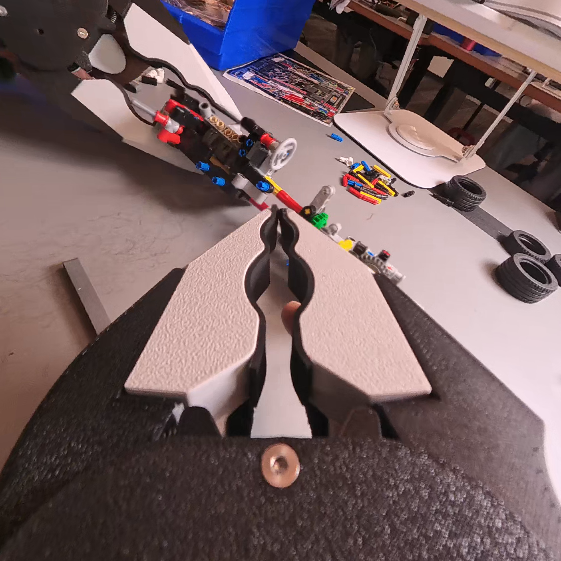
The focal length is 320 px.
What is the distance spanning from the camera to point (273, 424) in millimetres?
171

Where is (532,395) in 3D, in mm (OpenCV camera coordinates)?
(173, 76, 233)

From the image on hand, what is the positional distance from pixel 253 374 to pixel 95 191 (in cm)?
21.3

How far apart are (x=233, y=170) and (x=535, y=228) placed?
400 millimetres

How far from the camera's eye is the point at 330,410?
0.253ft

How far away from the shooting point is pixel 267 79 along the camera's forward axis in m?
0.44

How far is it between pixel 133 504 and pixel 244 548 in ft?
0.06

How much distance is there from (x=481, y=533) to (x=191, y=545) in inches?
1.51

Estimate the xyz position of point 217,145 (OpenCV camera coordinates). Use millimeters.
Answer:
(-42, -93, 208)

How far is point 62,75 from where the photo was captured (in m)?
0.20

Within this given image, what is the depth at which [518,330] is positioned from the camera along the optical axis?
0.27 m

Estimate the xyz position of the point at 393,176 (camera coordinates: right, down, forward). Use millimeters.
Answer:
(136, -128, 371)

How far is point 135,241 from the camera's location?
0.21m

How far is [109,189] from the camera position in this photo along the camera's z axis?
8.98 inches

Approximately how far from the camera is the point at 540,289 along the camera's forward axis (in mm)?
279

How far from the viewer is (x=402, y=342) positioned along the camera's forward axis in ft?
0.25

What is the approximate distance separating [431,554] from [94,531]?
0.04 metres

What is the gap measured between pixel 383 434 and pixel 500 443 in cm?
2.0
